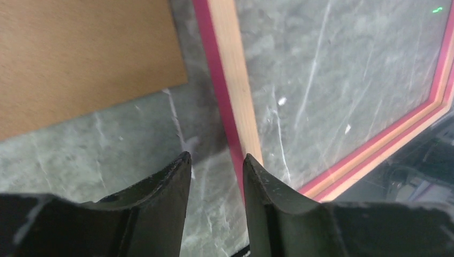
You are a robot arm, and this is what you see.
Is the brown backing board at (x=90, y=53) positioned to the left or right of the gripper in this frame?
left
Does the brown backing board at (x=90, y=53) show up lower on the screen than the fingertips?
no
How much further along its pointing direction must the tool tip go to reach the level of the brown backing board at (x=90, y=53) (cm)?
approximately 1.2 cm
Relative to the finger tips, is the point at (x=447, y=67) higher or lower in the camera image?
higher
